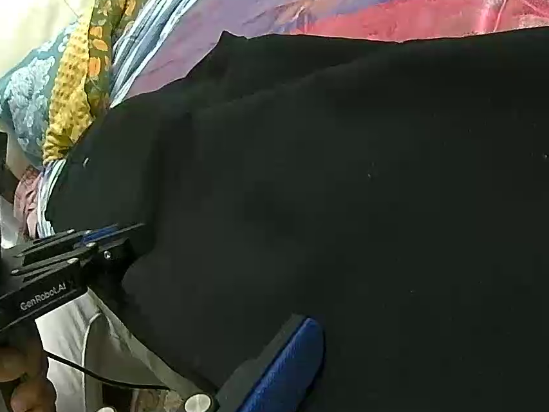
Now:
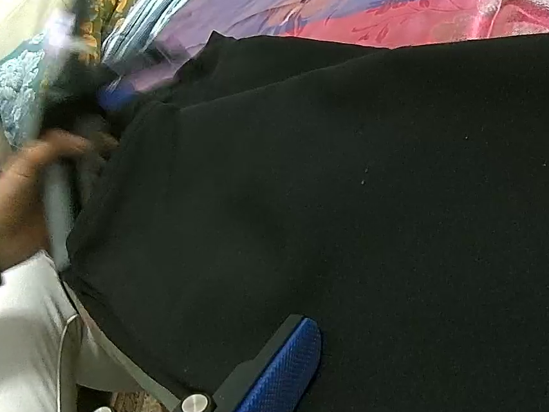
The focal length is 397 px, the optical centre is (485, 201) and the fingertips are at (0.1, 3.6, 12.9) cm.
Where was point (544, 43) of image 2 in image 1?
out of view
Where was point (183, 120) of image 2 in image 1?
[197, 121]
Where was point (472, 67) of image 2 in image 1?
[477, 62]
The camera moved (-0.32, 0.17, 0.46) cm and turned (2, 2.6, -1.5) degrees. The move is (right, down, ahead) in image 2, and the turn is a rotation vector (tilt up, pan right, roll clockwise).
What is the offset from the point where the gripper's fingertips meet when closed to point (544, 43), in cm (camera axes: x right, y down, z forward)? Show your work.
Match in image 1: out of view, so can't triangulate
Depth ≈ 15.0 cm
Right of the camera ≈ 2.4 cm
Down from the camera ≈ -6.4 cm
From the fingertips = (right, down, depth) − fingertips = (2.4, -6.4, 15.0) − (0.1, 3.6, 12.9) = (2.3, -10.0, 2.1) cm
Between the fingers? no
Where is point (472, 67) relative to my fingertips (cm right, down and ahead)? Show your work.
Match in image 1: (477, 62)
Lens distortion: too large to triangulate
Depth ≈ 15.1 cm
Right of the camera ≈ -0.5 cm
Down from the camera ≈ -5.3 cm
From the fingertips = (right, down, depth) − fingertips = (-0.5, -5.3, 15.1) − (0.1, 3.6, 12.9) = (-0.6, -8.9, 2.2) cm
Between the fingers? no
